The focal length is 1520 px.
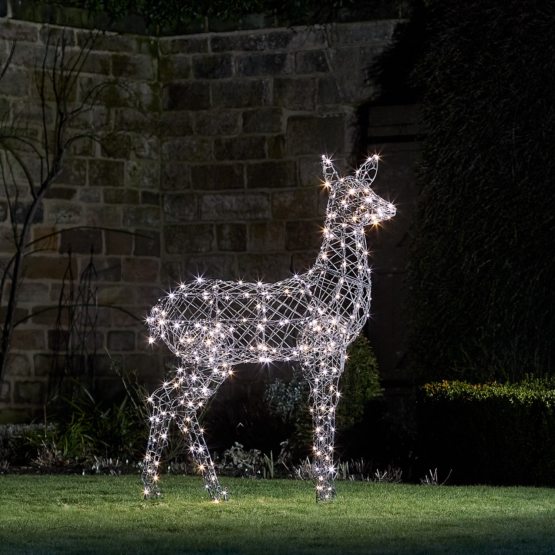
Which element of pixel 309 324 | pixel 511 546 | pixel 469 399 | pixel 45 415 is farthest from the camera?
pixel 45 415

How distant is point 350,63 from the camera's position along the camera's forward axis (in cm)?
1775

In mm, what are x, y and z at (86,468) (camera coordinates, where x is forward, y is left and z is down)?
(13828, 1738, 1742)

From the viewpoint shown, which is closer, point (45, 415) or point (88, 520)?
point (88, 520)

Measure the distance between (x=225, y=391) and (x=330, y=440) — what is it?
7.52m

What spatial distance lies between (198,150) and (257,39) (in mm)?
1515

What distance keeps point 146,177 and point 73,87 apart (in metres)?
1.47

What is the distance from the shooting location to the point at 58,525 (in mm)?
8945

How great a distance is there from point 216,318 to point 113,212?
27.1 ft

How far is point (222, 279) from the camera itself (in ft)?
59.7

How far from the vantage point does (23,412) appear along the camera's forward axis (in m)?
17.0

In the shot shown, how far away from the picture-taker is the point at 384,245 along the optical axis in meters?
17.1

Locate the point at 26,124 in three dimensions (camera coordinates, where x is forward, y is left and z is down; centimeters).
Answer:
(1714, 283, -173)

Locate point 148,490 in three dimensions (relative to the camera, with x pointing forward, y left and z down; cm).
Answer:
(1027, 88, 144)

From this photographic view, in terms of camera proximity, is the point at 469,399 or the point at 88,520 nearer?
the point at 88,520

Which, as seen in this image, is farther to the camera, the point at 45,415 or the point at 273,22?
the point at 273,22

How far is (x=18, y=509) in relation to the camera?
391 inches

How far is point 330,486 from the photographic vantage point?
10.4 metres

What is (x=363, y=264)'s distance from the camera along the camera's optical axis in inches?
392

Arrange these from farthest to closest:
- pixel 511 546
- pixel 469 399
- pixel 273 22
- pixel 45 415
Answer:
pixel 273 22 > pixel 45 415 > pixel 469 399 > pixel 511 546

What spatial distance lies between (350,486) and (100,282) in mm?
6583

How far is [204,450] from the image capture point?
12305 mm

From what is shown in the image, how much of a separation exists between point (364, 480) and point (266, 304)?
11.6 ft
